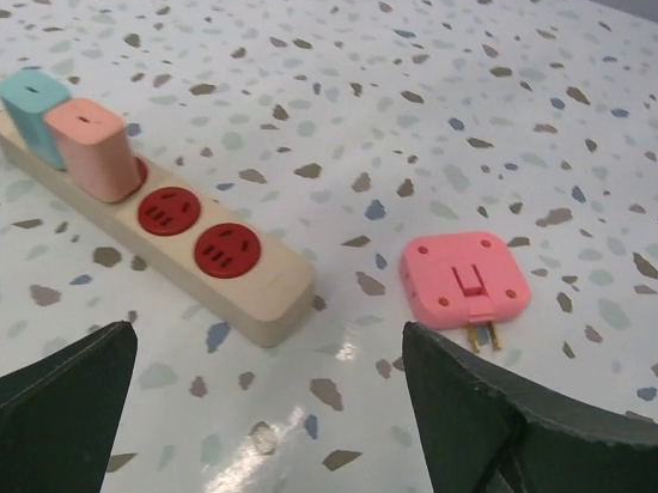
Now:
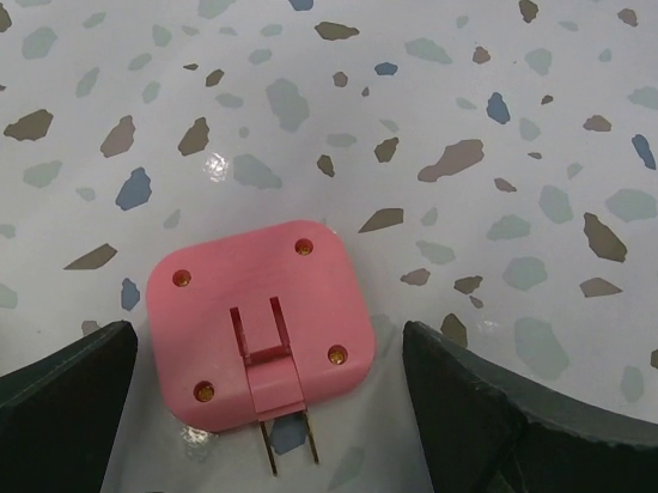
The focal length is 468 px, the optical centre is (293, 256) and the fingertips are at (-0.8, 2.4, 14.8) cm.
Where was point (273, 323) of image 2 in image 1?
[475, 276]
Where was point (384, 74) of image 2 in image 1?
[510, 169]
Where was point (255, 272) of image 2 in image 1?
[461, 251]
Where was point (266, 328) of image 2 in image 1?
[471, 277]
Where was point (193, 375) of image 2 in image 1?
[437, 294]
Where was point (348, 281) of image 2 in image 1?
[512, 262]
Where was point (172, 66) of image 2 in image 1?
[387, 150]
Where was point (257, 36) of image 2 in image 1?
[434, 140]
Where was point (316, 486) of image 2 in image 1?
[499, 360]
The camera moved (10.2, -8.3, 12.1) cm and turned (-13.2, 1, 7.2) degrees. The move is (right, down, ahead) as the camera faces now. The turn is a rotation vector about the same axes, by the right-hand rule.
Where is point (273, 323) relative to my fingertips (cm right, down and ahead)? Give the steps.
Same point in image 1: (475, 276)
Lens distortion: small
With the camera's turn undone = (475, 276) rotated by (13.2, -1, -7.2) degrees = (464, 145)
Shift in x = 464 - 273 = 191 px
Pixels from centre = 464 - 293 = 171 px
Depth = (focal length · move right - pixels from centre · move ahead) / shift = (468 · 10.2 - 171 · 12.1) / 191 = (4773.6 - 2069.1) / 191 = 2704.5 / 191 = 14.2 cm
Right of the camera = (x - centre x) · depth / focal length = (273 - 293) · 14.2 / 468 = -0.6 cm
Down from the camera = (y - centre y) · depth / focal length = (323 - 256) · 14.2 / 468 = 2.0 cm
From the fingertips = (right, down, depth) - fingertips = (-0.6, 2.0, 14.2) - (-0.8, 2.4, 14.8) = (0.2, -0.4, -0.6) cm
Between the fingers? yes
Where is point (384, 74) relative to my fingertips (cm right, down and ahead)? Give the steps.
Same point in image 1: (510, 169)
Lens distortion: small
With the camera's turn undone = (510, 169) rotated by (13.2, -1, -7.2) degrees = (497, 23)
Shift in x = 497 - 384 = 113 px
Pixels from centre = 497 - 293 = 204 px
Depth = (focal length · move right - pixels from centre · move ahead) / shift = (468 · 10.2 - 204 · 12.1) / 113 = (4773.6 - 2468.4) / 113 = 2305.2 / 113 = 20.4 cm
Right of the camera = (x - centre x) · depth / focal length = (384 - 293) · 20.4 / 468 = 4.0 cm
Down from the camera = (y - centre y) · depth / focal length = (74 - 256) · 20.4 / 468 = -7.9 cm
From the fingertips = (right, down, depth) - fingertips = (4.0, -7.9, 20.4) - (-0.8, 2.4, 14.8) = (4.8, -10.3, 5.6) cm
Between the fingers? no
